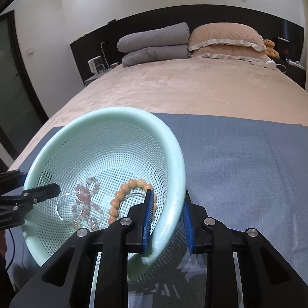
What is the depth separation between the blue-grey cloth located at (272, 166) and the bed located at (208, 87), the farther of the two?
Answer: Roughly 26.1 cm farther from the camera.
Determine the distance from the bed located at (208, 87) to the blue-grey cloth located at (272, 166).
Answer: They're about 36.7 cm apart.
the depth at pixel (69, 65)?
Answer: Roughly 156.0 cm.
Quick one: pixel (217, 52) nearer the lens than pixel (212, 107)? Write 1 for yes and 0 for no.
Answer: 0
Quick one: depth of pixel (156, 161)?
Answer: The depth is 17.1 cm.
Can you measure pixel (217, 52) to pixel (212, 107)?
Answer: approx 93.7 cm
Estimate the camera's range to pixel (140, 205).
Answer: That's 9.5 cm.
Report the depth value at pixel (39, 154).
Answer: The camera is 16.3 cm from pixel (39, 154).
